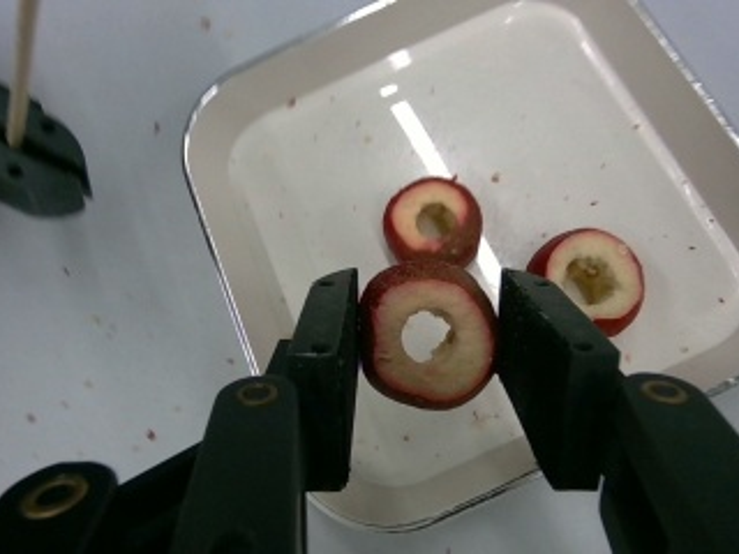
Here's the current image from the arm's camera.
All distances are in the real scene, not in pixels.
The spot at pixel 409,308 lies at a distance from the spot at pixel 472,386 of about 1.6 centimetres.
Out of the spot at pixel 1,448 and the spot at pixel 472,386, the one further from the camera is the spot at pixel 1,448.
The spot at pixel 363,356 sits 8.5 centimetres from the camera.
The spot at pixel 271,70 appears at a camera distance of 17.1 centimetres.
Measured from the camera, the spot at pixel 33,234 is 18.7 centimetres away.
